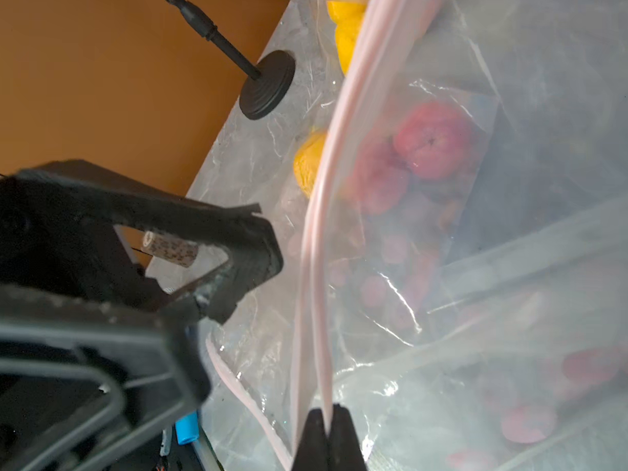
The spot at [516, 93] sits 28 cm from the camera.
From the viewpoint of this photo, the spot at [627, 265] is 20 cm away.
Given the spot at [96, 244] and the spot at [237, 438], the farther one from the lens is the spot at [237, 438].
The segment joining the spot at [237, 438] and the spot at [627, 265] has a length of 35 cm.
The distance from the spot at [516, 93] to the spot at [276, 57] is 39 cm.
